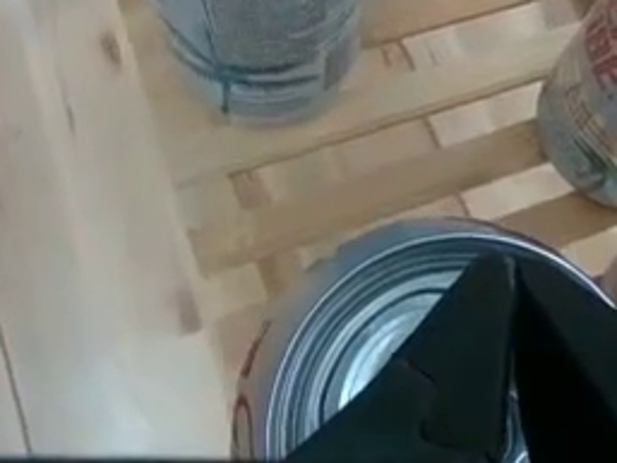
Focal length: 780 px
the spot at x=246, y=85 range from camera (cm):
20.2
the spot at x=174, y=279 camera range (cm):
39.8
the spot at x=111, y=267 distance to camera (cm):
40.0
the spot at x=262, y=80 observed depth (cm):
19.8
